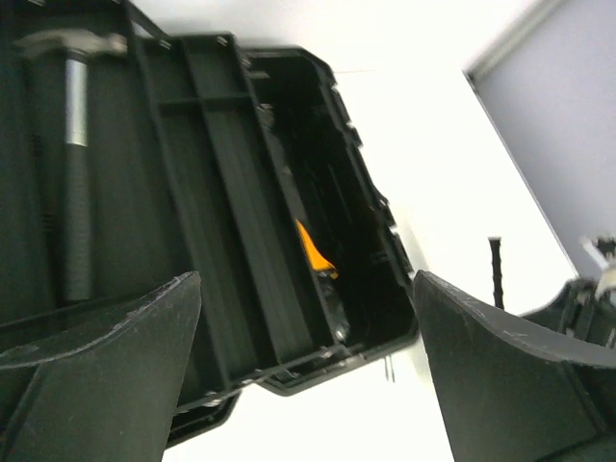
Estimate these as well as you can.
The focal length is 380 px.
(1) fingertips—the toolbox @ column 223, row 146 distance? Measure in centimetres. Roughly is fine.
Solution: about 29 cm
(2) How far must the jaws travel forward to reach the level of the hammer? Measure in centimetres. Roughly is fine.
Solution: about 25 cm
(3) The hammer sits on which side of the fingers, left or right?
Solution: left
